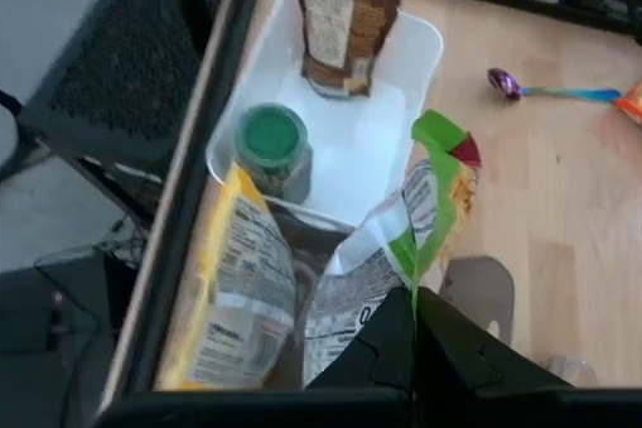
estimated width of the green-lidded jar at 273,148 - 1.8 inches
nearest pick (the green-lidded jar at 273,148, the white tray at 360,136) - the green-lidded jar
